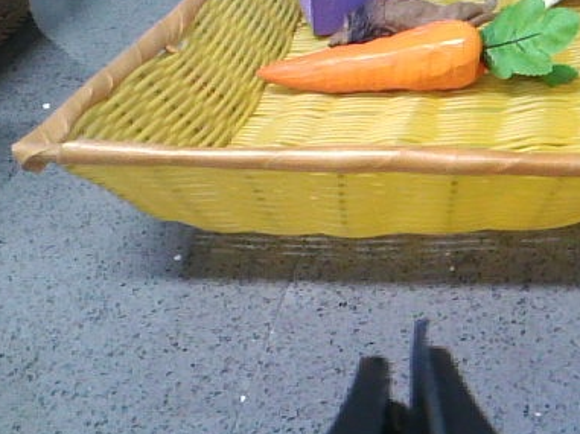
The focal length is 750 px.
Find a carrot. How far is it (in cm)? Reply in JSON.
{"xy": [436, 55], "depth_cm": 43.9}
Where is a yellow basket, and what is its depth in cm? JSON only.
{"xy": [493, 159], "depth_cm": 28.1}
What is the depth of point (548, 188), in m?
0.293
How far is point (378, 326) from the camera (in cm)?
32.3
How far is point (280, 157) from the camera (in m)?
0.290
